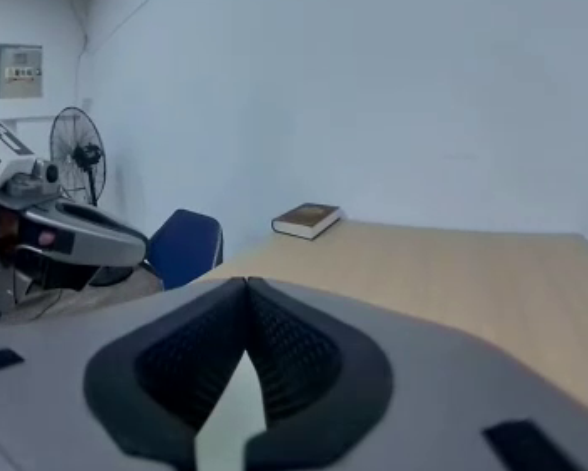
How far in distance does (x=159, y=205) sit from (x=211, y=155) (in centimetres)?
66.6

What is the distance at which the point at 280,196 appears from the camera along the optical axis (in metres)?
1.084

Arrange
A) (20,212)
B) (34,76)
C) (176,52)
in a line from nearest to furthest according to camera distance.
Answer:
(20,212) → (176,52) → (34,76)

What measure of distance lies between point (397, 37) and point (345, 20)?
0.655ft

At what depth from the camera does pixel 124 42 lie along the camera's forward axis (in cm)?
124.9

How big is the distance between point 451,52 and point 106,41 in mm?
2487

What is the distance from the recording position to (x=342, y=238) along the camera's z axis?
0.820 m

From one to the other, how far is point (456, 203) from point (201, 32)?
136.0 cm

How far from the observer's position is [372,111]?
78.1cm

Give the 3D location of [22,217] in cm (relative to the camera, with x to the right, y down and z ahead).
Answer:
(-20.7, 0.3, 13.5)

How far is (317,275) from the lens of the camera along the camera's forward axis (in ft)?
2.089

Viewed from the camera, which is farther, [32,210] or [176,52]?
[176,52]

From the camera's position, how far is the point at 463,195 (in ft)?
2.467

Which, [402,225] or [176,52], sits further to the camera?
[176,52]

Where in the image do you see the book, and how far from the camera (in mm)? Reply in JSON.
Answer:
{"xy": [309, 222], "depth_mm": 849}

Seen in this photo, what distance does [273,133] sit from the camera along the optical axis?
98.5 cm

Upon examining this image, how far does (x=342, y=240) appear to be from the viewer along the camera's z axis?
31.76 inches

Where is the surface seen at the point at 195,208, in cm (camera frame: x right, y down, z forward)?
(-56.7, -13.7, 139.7)
